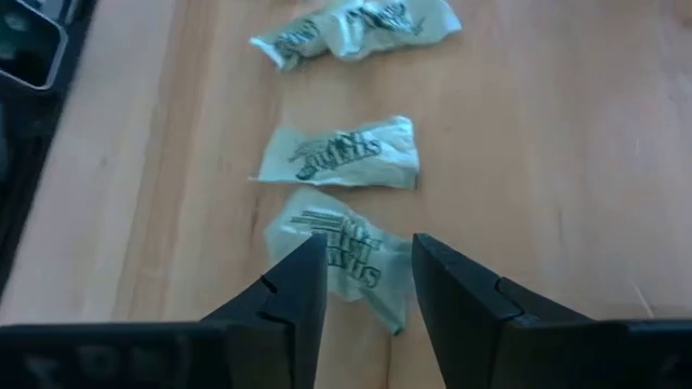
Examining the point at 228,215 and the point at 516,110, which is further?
the point at 228,215

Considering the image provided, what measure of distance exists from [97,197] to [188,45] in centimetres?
8.8

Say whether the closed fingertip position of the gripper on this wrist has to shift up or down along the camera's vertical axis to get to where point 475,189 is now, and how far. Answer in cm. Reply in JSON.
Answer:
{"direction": "up", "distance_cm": 2.0}

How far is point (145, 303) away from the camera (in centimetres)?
14.1

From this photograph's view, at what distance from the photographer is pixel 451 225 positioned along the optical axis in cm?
11.4

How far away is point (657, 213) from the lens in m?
0.098

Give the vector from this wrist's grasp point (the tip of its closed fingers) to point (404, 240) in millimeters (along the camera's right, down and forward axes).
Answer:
(9, -3, 6)

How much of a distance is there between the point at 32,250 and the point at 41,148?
0.196ft

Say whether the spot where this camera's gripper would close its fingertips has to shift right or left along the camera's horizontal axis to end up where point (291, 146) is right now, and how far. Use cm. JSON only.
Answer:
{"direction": "left", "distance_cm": 3.0}

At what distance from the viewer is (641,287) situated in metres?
0.093

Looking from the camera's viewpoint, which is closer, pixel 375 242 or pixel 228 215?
pixel 375 242

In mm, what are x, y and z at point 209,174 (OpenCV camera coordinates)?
(-58, -8, 151)

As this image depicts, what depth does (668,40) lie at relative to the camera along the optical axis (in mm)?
111

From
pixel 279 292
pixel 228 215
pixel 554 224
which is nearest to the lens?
pixel 279 292

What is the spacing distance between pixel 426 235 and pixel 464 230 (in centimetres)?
1.4

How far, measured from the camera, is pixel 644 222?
0.098 m

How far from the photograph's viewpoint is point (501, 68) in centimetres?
12.5

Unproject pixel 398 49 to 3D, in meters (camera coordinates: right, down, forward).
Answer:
(0.022, -0.058, 0.141)

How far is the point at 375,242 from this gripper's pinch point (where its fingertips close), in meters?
0.004

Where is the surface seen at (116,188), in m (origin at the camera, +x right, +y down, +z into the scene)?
(-0.108, -0.002, 0.167)

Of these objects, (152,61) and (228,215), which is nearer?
(228,215)

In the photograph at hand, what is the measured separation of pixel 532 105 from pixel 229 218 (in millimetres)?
118

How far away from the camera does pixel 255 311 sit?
0.061 meters

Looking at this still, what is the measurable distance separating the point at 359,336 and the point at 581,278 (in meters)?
0.067

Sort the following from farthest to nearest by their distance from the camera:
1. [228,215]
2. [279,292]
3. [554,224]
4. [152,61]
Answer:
[152,61], [228,215], [554,224], [279,292]

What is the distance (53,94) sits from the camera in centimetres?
19.3

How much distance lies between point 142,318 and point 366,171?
0.106 metres
